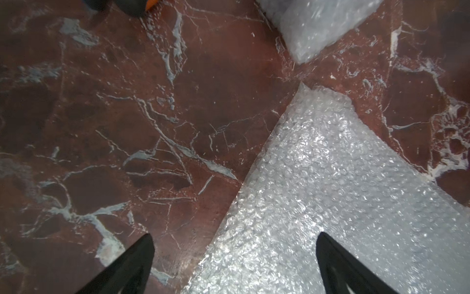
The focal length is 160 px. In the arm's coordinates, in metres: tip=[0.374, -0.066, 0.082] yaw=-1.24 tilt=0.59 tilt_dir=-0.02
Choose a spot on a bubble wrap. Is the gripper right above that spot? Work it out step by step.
Bubble wrap: pixel (328, 181)
Going straight down, the gripper lands at: (219, 207)
Gap right in the image ≈ 0.120 m
Gap up in the image ≈ 0.021 m
Image right, in the arm's axes = (cos(yaw), sin(yaw)) = (cos(-1.24), sin(-1.24)) = (0.325, -0.946)
Image up, in the arm's axes = (-sin(yaw), cos(yaw)) = (0.946, 0.325)
Move = gap right × image right + gap up × image up = 0.120 × (0.325, -0.946) + 0.021 × (0.946, 0.325) = (0.059, -0.107) m
Target = tip + move = (0.374, -0.066) + (0.059, -0.107) = (0.433, -0.173) m
Distance to move = √(0.059² + (-0.107)²) = 0.122 m
Lined up (within 0.02 m)? 0.122 ≥ 0.02, so no
